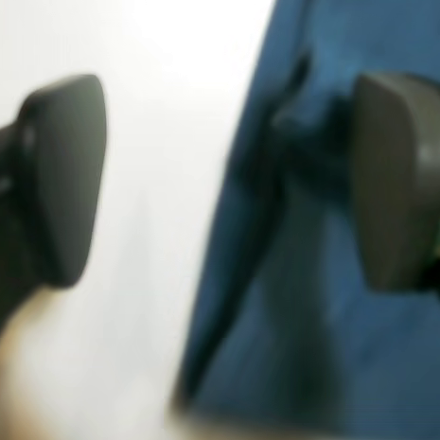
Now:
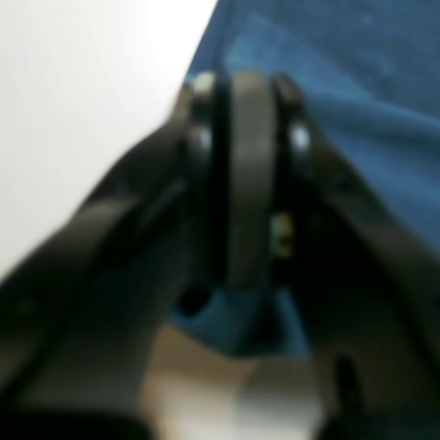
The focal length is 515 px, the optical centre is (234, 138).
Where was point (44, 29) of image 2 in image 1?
out of view
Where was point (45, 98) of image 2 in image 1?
out of view
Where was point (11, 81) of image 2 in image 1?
out of view
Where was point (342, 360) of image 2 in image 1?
on the gripper
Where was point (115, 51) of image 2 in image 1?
out of view
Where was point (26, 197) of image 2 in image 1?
out of view
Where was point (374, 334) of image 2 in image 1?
on the gripper
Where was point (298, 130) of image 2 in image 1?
on the gripper
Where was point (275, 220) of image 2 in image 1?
on the gripper
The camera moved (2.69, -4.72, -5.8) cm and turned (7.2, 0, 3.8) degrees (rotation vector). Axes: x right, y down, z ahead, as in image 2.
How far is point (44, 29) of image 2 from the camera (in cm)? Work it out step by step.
Same point in image 1: out of view, so can't triangulate
Depth ~ 22.7 cm
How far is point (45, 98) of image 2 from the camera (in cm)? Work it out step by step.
Same point in image 1: out of view, so can't triangulate
Depth ~ 22.3 cm
